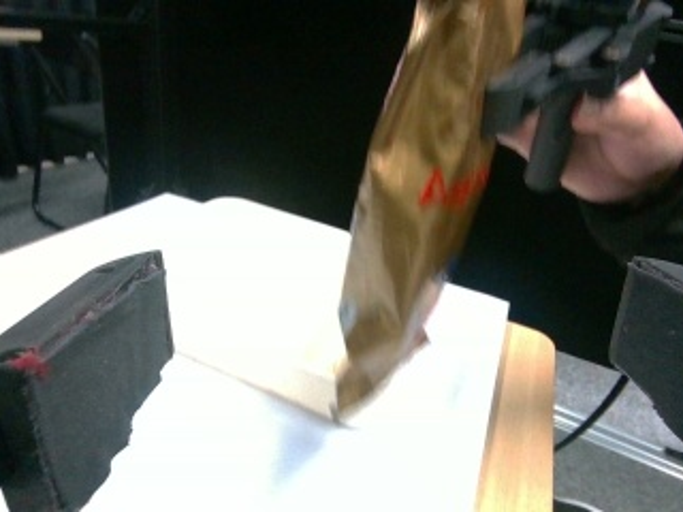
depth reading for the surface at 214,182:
141 centimetres
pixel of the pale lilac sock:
no pale lilac sock in this image
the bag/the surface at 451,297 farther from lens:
the surface at 451,297
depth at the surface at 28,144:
226 centimetres
